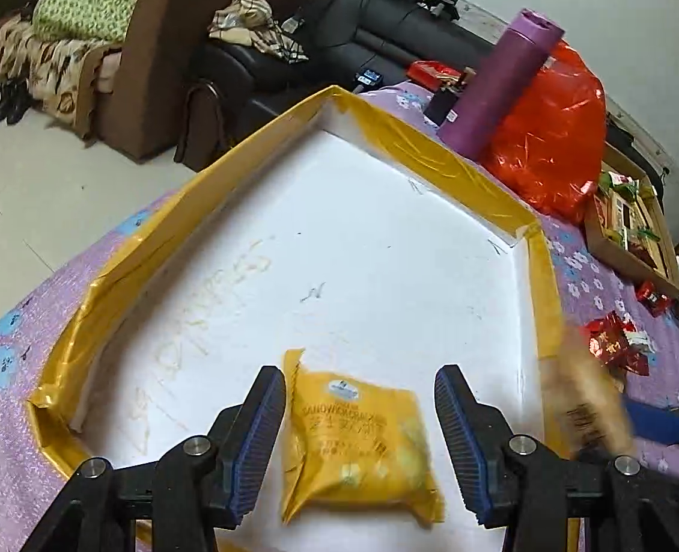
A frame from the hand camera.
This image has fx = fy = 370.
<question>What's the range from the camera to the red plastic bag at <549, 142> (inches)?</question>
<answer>15.8 inches.</answer>
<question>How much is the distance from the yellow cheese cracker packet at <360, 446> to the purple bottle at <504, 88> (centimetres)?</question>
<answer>42.1 centimetres.</answer>
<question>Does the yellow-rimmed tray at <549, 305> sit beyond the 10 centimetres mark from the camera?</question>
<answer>Yes.</answer>
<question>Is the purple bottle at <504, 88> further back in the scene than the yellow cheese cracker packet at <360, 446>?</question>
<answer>Yes.</answer>
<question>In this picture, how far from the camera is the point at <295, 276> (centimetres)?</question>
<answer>20.1 centimetres.</answer>
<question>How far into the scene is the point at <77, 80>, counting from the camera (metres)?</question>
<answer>1.047 metres.</answer>
